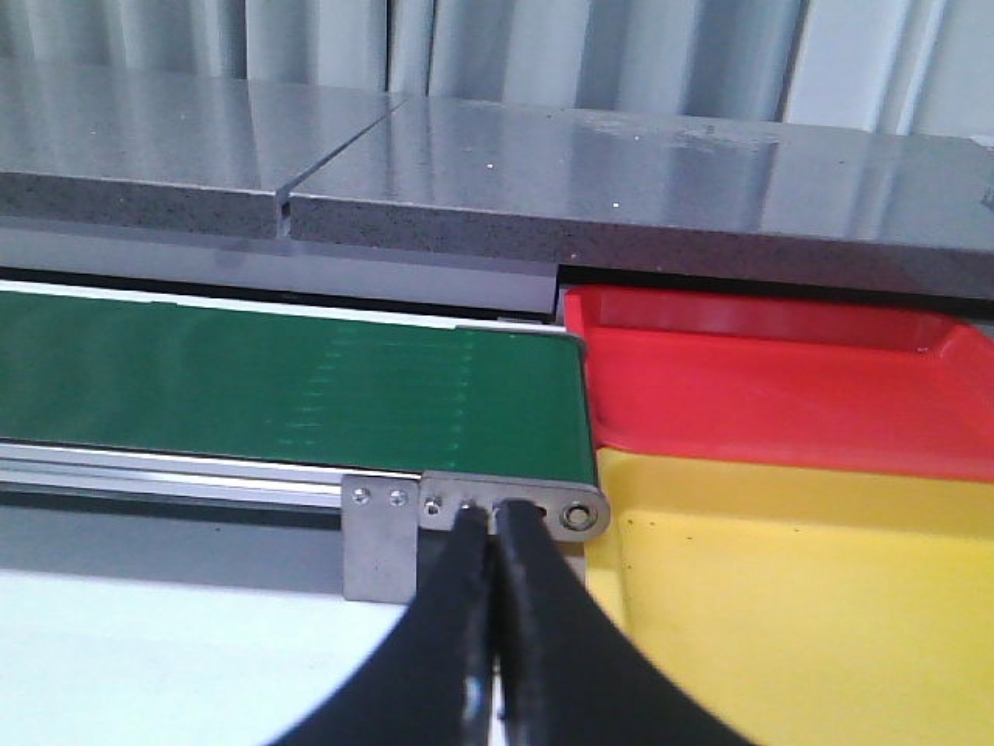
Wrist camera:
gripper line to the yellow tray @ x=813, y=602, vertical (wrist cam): Down by 0.16 meters
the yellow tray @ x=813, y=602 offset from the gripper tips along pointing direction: 0.20 meters
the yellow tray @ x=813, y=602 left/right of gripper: Right
